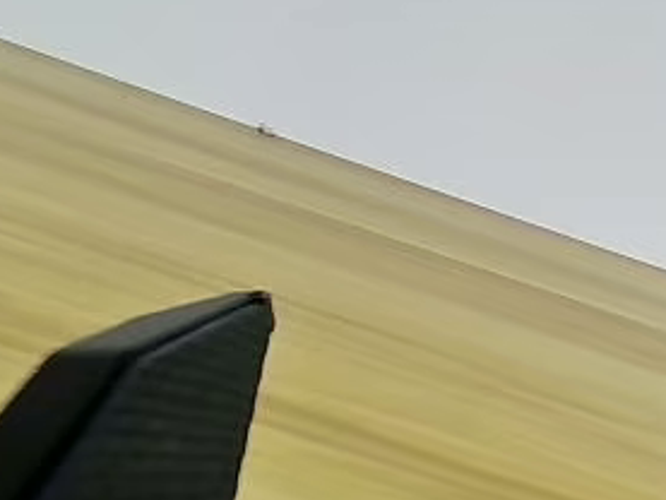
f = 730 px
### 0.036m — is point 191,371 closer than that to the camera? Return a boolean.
false

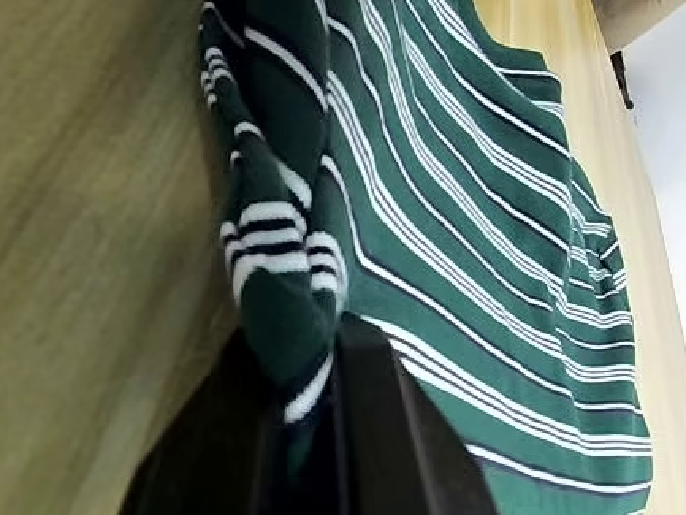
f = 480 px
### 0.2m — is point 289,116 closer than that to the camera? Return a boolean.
true

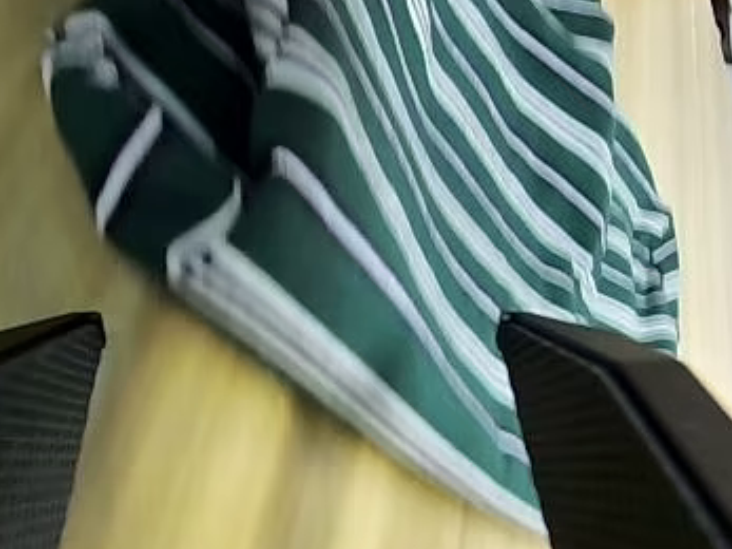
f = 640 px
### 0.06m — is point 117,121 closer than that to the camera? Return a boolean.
false

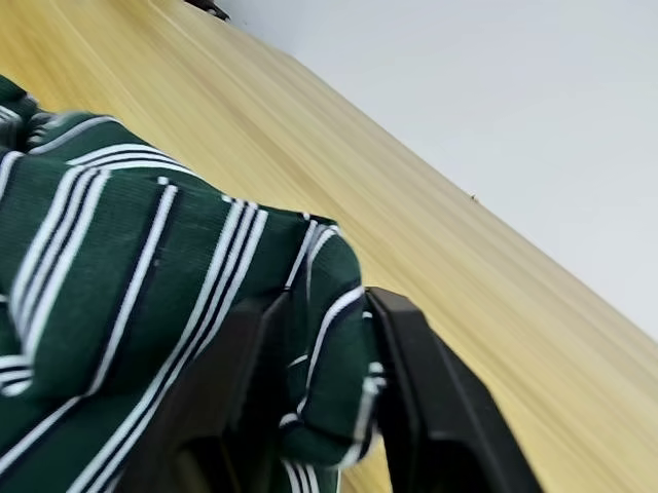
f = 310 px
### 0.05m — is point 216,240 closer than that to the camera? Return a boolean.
false

